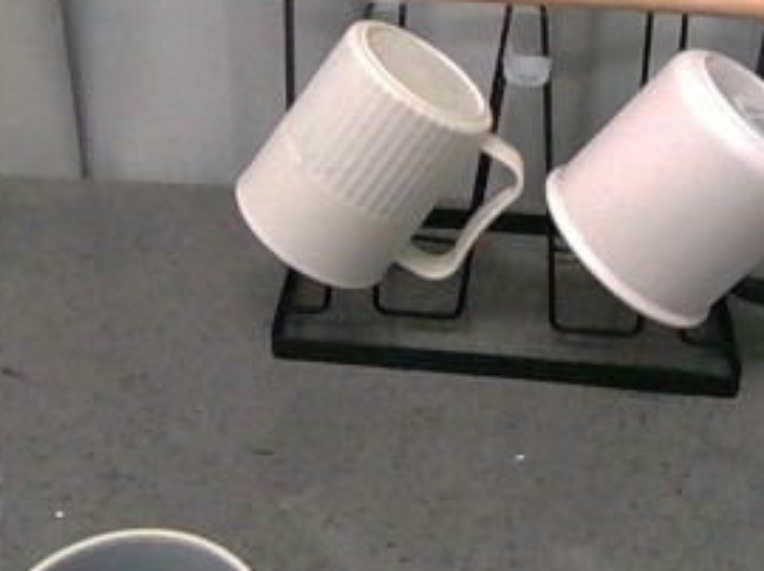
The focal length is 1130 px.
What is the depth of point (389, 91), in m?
0.461
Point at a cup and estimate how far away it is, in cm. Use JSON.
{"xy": [389, 120], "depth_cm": 46.4}
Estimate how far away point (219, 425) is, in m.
0.514
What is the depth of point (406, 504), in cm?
47.0
